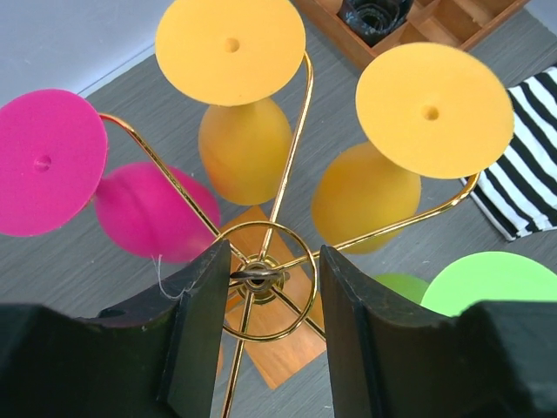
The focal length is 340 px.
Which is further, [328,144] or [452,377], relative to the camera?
[328,144]

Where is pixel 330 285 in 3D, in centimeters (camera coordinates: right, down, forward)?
(1.7, 2.5, 11.5)

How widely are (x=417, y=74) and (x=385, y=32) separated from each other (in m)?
0.40

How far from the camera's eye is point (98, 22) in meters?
0.48

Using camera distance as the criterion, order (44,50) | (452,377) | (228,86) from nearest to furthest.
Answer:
(452,377)
(228,86)
(44,50)

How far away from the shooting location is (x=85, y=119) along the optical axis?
16.2 cm

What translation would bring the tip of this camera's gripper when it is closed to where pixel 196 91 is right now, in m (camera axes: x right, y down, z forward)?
(-0.036, -0.073, 0.010)

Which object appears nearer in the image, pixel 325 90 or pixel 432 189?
pixel 432 189

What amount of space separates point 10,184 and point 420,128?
0.638ft

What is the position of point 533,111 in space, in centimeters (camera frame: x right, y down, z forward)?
(40.7, -15.9, 53.6)

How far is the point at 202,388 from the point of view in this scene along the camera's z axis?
0.10 meters

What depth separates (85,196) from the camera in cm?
15.5

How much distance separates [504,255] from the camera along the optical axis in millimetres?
143

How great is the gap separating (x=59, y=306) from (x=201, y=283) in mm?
470

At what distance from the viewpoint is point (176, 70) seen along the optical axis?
16.2 centimetres

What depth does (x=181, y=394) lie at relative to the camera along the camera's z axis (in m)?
0.08

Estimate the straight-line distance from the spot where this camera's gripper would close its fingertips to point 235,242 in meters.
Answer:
0.32

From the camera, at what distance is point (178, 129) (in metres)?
0.52

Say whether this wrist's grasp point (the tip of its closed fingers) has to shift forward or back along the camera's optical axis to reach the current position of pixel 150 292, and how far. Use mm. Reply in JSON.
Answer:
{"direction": "back", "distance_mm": 60}

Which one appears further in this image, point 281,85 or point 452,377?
point 281,85

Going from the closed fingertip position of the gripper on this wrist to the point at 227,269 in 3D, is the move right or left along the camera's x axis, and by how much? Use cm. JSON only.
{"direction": "left", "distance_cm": 1.9}

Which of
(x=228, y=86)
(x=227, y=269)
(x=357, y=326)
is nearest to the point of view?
(x=357, y=326)

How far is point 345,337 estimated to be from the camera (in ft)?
0.29

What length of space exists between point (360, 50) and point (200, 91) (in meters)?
0.44

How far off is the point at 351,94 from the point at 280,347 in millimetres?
394

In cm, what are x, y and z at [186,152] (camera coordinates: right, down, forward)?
(-13.9, -8.8, 51.5)
